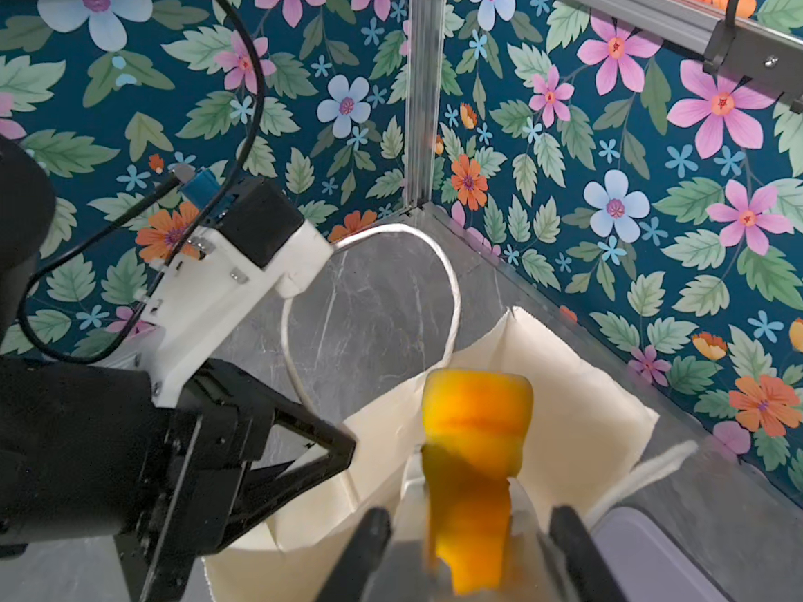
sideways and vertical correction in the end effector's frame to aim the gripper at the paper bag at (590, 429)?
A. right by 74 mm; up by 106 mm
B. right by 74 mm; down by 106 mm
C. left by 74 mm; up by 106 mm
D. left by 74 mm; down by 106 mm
B.
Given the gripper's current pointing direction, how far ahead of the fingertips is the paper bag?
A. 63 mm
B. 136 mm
B.
